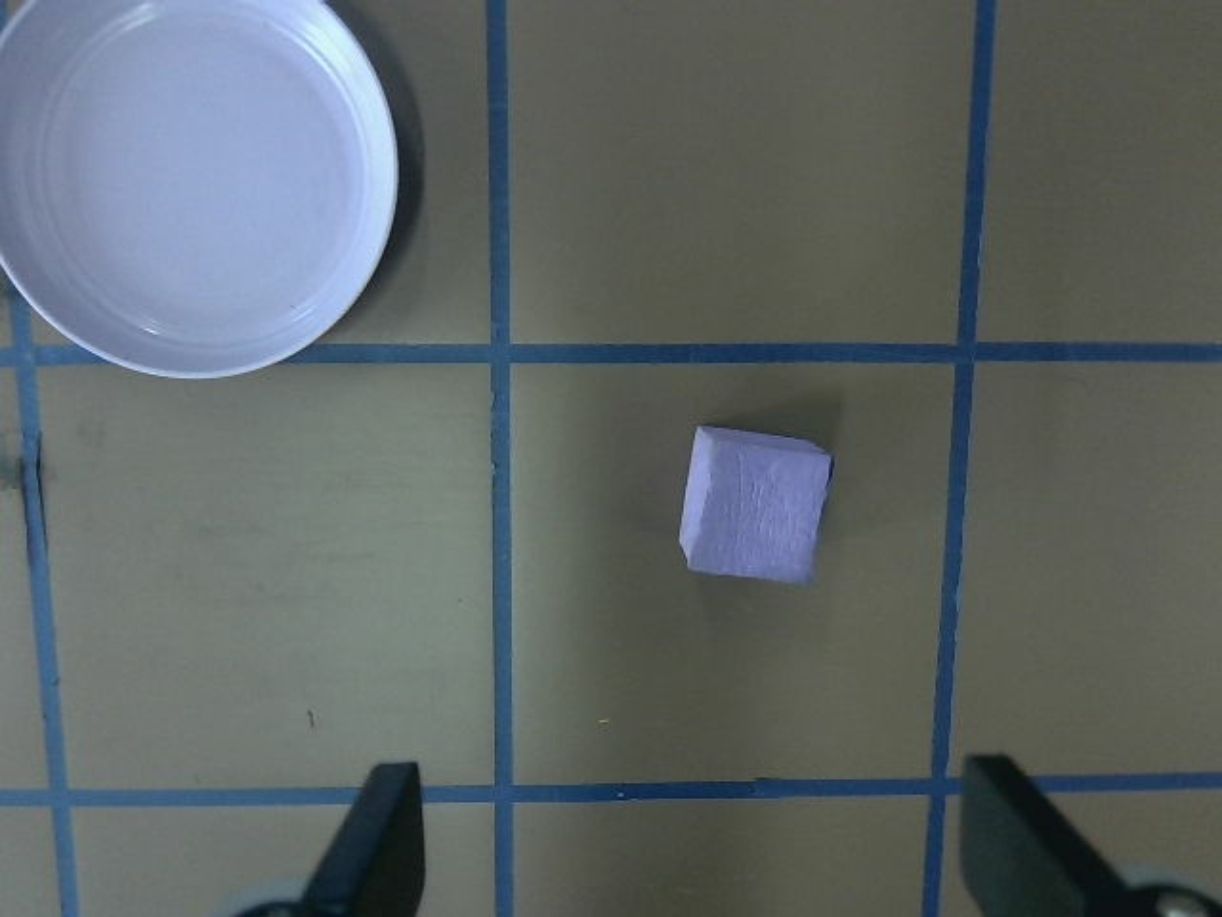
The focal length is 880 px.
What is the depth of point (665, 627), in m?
0.476
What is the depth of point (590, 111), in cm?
43.9
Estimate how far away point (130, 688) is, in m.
0.472
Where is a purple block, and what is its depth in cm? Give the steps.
Pixel: (757, 486)
Opposite edges: (685, 495), (819, 517)
Span in the image = √((819 - 685)² + (517 - 495)²) = 136 px
Actual span ≈ 6.6 cm
Distance = focal length × actual span / span in the image = 880 × 6.6 / 136 = 42.7 cm
